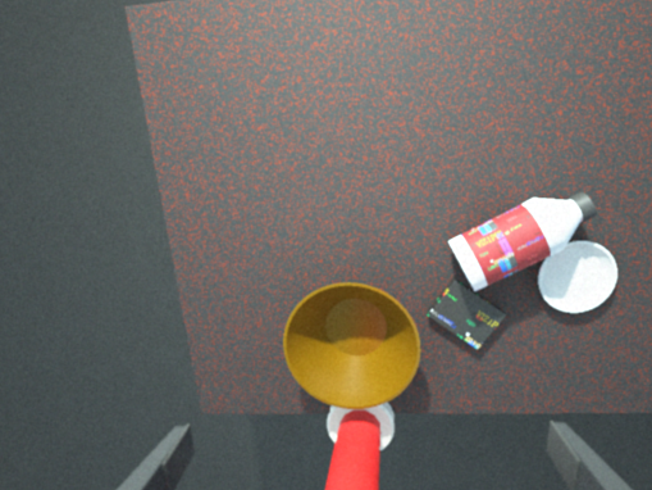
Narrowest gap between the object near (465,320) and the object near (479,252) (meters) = 0.008
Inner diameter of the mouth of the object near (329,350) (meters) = 0.151
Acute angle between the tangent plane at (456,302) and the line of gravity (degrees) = 90
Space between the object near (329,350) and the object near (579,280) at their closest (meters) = 0.154
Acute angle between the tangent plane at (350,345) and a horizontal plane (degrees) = 0
